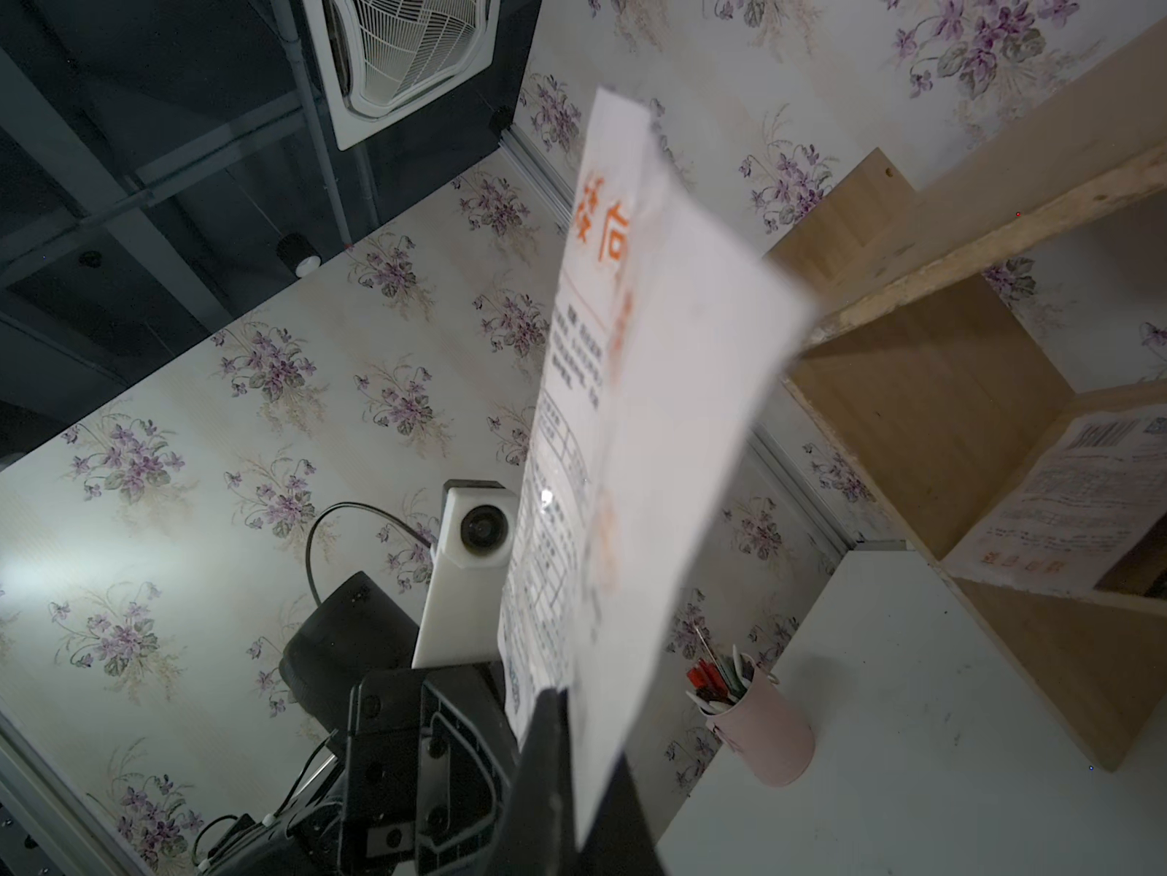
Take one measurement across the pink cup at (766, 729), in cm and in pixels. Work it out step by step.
True size: about 11.7 cm
Edge pixels: (739, 701), (804, 769)
Size in pixels = sqrt((804 - 739)^2 + (769 - 701)^2) = 94 px
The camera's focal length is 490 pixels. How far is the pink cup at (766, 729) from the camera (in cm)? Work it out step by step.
Distance = focal length * true size / size in pixels = 490 * 11.7 / 94 = 61.0 cm
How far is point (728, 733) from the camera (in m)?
0.613
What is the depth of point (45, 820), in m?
0.560
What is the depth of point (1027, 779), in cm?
43.4
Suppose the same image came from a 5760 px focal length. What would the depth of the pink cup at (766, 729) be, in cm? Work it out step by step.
Distance = focal length * true size / size in pixels = 5760 * 11.7 / 94 = 716.9 cm
